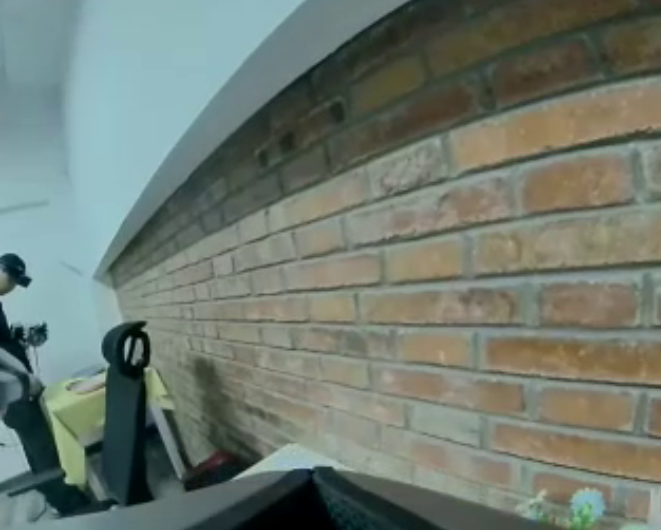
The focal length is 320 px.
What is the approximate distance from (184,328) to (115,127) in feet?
2.40

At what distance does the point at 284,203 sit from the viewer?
1.897ft

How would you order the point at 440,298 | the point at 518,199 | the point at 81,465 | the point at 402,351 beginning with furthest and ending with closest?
the point at 81,465 > the point at 402,351 > the point at 440,298 > the point at 518,199

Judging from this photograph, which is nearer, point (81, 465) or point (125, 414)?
point (125, 414)

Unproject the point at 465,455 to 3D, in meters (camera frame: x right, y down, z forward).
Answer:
(0.198, 0.265, 0.386)

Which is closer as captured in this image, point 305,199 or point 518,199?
point 518,199

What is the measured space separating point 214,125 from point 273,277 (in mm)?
307

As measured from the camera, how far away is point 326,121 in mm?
477

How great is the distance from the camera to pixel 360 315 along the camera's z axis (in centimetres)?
49.3

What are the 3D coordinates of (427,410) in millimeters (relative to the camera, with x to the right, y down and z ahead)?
(145, 210, 426)

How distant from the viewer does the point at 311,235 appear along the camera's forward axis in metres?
0.54

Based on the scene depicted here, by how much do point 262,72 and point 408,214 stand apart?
0.27 meters

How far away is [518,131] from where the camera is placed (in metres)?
0.30

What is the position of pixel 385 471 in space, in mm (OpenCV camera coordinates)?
(104, 372, 499)

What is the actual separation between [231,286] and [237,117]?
0.42 meters

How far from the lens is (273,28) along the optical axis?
31.6 centimetres

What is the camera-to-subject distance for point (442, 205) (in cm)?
37.6

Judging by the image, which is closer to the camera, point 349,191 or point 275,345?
point 349,191

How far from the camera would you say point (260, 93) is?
45.6 cm

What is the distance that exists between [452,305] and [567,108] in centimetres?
24.9

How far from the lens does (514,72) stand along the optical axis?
0.29m

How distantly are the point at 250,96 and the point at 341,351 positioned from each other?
436mm

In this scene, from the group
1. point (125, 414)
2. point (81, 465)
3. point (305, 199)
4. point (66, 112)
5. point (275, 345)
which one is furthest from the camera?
point (66, 112)
